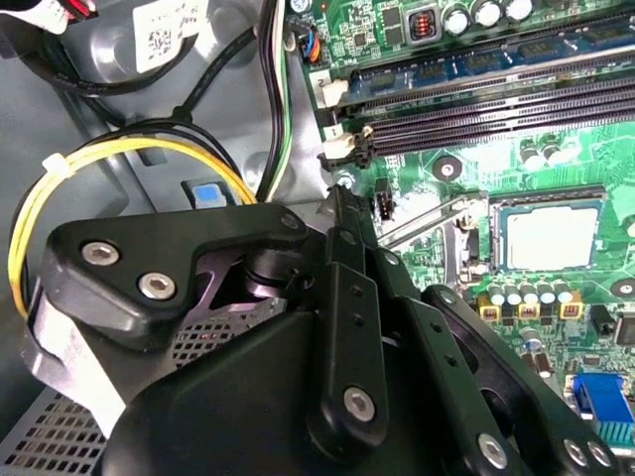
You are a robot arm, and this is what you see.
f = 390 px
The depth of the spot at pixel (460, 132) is 148 millimeters.
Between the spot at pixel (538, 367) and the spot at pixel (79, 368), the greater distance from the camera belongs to the spot at pixel (538, 367).
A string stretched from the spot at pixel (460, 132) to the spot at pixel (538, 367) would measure 148 millimeters.
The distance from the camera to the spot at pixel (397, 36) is 135 millimeters.
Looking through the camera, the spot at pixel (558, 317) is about 201 millimeters away.
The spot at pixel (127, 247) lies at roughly 76 millimeters from the camera.
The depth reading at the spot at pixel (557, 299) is 187 millimeters.
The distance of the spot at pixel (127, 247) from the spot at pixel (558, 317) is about 208 millimeters.
